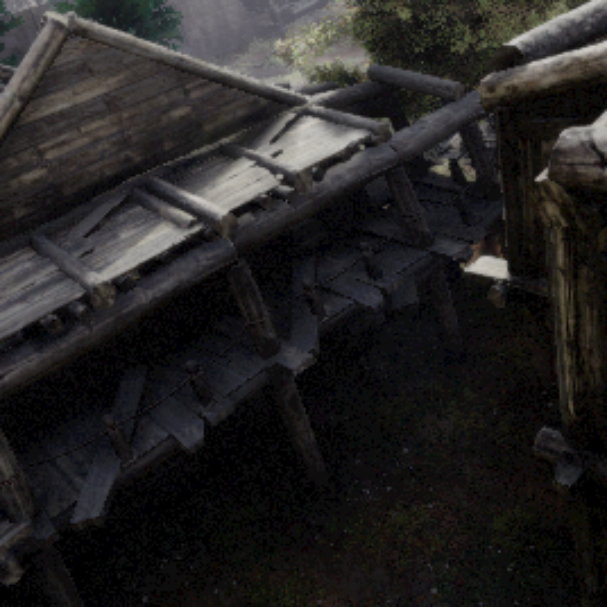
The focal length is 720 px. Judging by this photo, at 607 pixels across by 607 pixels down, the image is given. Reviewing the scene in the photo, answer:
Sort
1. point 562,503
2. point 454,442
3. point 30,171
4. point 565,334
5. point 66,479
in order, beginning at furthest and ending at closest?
point 454,442
point 562,503
point 30,171
point 66,479
point 565,334

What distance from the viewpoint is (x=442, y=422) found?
1466 centimetres

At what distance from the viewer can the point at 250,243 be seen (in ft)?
40.3

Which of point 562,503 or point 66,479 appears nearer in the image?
point 66,479

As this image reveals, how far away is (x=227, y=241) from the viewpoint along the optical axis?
11.9 meters

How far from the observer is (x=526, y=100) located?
813 cm

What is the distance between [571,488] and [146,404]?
25.7 ft

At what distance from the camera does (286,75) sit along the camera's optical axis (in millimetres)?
44783

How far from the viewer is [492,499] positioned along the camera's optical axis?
13.2m

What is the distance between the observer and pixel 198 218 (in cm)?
1199

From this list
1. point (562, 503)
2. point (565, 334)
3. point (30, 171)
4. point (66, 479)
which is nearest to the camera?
point (565, 334)

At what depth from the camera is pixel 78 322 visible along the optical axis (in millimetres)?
10811

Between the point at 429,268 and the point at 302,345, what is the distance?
3.62 m

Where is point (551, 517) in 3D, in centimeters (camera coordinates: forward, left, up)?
(1286, -424, -359)

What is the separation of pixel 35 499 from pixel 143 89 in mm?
7169

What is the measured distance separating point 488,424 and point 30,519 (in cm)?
842

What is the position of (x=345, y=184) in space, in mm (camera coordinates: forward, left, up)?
(13324, -770, 2265)

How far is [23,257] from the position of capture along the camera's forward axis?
11873 millimetres

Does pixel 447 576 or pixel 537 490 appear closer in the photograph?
pixel 447 576

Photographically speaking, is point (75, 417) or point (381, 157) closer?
point (75, 417)

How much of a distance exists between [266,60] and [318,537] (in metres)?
43.8

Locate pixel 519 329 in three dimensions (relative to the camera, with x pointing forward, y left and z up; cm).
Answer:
(1617, -477, -50)

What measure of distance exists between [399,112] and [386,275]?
5.05 meters
